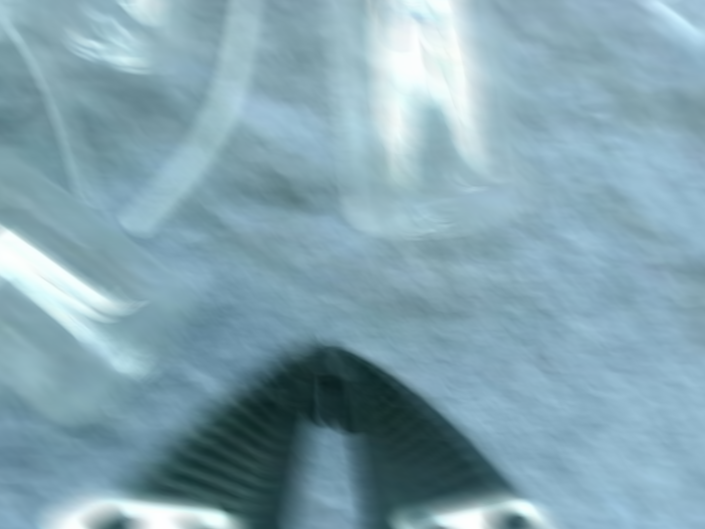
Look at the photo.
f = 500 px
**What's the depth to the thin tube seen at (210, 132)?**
~14.5 cm

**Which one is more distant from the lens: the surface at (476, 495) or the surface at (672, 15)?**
the surface at (672, 15)

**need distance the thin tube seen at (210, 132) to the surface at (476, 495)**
~11.7 cm

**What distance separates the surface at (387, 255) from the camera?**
~13.8 cm

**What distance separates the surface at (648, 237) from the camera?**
~13.7 cm

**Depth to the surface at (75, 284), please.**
~12.7 cm

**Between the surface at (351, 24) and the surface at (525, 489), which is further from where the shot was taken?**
the surface at (351, 24)

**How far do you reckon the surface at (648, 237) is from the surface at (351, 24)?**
~10.5 cm

